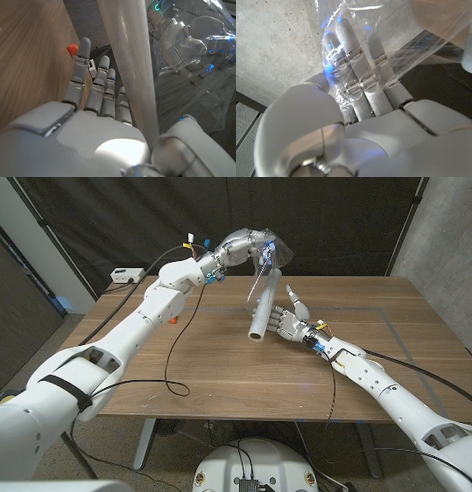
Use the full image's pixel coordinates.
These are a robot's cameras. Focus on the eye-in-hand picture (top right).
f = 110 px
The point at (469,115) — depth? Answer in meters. 0.360 meters
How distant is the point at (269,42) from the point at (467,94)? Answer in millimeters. 1119 millimeters
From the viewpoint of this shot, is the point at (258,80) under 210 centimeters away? yes
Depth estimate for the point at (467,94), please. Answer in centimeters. 39.7 centimeters
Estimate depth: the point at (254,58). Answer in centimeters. 82.9 centimeters
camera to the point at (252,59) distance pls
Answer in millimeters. 834 millimeters
